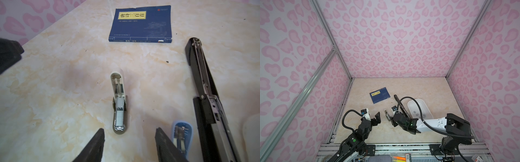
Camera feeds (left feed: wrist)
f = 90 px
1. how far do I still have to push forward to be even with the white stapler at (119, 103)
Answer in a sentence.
The forward distance from the fingertips along the gripper's axis to the white stapler at (119, 103) is 7 centimeters.
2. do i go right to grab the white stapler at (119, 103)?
no
